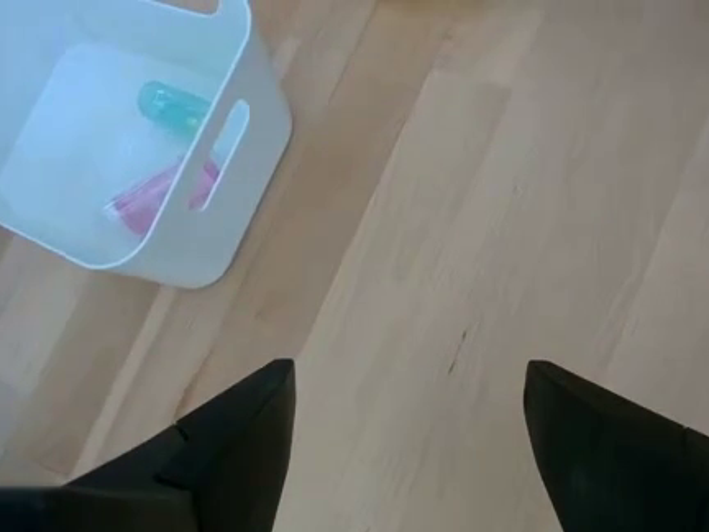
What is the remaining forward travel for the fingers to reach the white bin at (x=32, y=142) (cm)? 25 cm
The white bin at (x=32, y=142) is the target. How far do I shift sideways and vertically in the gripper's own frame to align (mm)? left: 217 mm, up: 36 mm
